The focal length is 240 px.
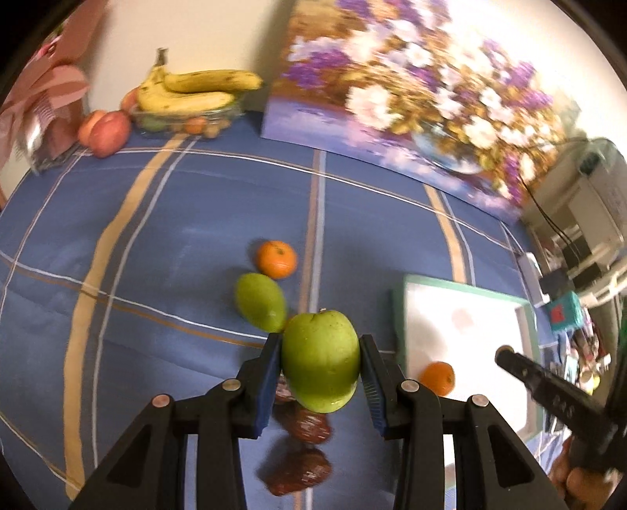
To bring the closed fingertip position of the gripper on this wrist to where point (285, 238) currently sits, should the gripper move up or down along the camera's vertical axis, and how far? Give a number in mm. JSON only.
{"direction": "up", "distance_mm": 73}

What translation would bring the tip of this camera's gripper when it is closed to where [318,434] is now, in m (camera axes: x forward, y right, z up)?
(0.024, 0.002, -0.085)

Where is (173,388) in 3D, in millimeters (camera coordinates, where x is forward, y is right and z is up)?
(157, -119, -93)

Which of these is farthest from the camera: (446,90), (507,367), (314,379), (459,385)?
(446,90)

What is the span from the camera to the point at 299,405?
15.8 cm

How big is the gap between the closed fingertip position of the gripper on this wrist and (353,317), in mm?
107

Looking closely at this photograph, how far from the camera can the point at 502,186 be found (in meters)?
0.366

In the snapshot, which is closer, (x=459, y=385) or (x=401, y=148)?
(x=459, y=385)

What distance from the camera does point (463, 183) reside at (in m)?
0.376

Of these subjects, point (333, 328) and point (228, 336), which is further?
point (228, 336)

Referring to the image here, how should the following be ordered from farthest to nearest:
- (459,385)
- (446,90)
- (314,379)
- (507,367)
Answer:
(446,90) > (459,385) > (507,367) > (314,379)

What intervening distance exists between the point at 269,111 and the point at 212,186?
0.152 meters

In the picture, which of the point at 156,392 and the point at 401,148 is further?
the point at 401,148

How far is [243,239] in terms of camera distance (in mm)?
235

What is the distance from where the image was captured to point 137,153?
25.1 centimetres

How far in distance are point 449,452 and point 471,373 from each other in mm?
101

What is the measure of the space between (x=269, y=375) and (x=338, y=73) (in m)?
0.362

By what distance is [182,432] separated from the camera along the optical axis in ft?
0.202

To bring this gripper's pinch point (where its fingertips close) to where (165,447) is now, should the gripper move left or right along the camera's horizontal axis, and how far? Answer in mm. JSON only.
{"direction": "left", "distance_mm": 43}

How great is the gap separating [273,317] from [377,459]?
0.166 metres

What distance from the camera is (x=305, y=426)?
15.2cm

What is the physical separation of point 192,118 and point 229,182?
145mm

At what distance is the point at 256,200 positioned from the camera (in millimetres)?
261

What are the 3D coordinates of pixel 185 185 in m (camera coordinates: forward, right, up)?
(0.245, -0.159, 0.109)

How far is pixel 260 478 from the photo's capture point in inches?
5.57

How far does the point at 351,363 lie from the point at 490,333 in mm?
292

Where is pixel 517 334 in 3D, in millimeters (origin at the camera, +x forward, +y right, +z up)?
(290, 335, -98)
